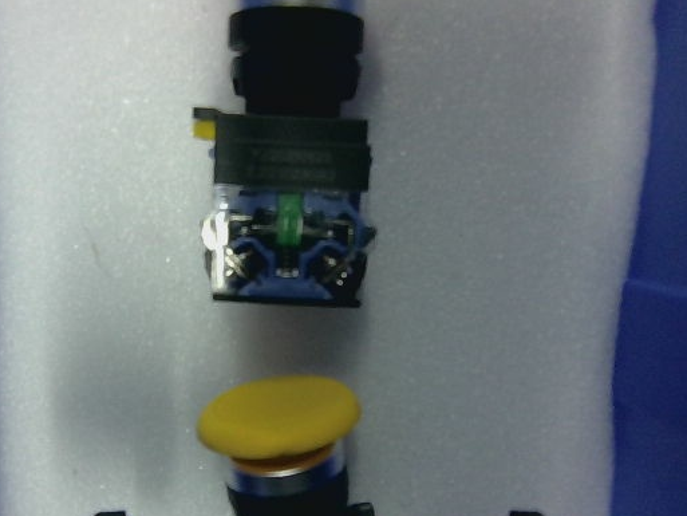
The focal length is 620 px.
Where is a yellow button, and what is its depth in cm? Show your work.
Position in the image: (293, 413)
Edge pixels: (199, 429), (358, 405)
Apparent span = √((358 - 199)² + (429 - 405)²) = 161 px
Real span ≈ 4.1 cm
Depth = focal length · real span / apparent span = 620 · 4.1 / 161 = 15.8 cm
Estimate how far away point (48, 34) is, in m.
0.153
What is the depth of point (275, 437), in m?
0.139
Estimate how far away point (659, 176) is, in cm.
15.1
